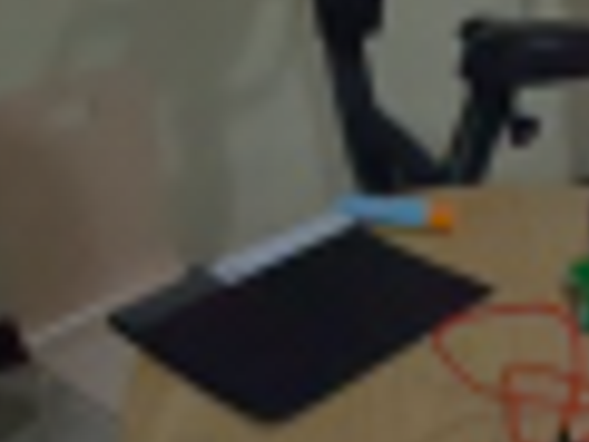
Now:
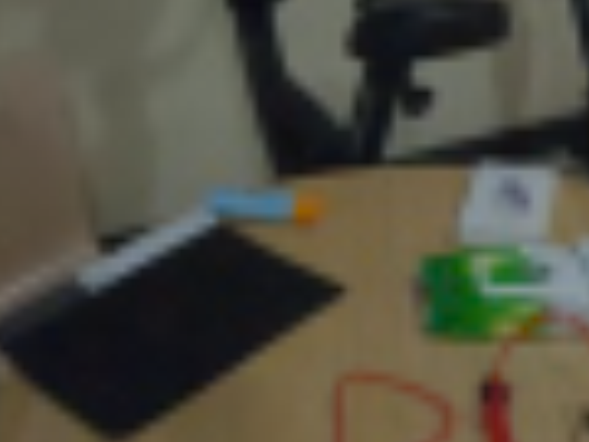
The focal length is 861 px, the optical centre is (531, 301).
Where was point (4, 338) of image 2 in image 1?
[132, 328]
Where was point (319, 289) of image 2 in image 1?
[465, 288]
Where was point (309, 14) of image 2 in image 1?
[397, 48]
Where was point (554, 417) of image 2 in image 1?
out of view
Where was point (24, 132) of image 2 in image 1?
[116, 148]
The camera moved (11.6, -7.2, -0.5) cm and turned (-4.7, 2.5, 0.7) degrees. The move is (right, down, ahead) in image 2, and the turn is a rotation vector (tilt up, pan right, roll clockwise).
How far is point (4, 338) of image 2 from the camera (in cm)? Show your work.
Match in image 1: (132, 328)
Lens distortion: too large to triangulate
Depth by eye ≈ 73.6 cm
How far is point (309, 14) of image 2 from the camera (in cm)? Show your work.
Match in image 1: (397, 48)
Lens distortion: too large to triangulate
Depth by eye ≈ 232.2 cm
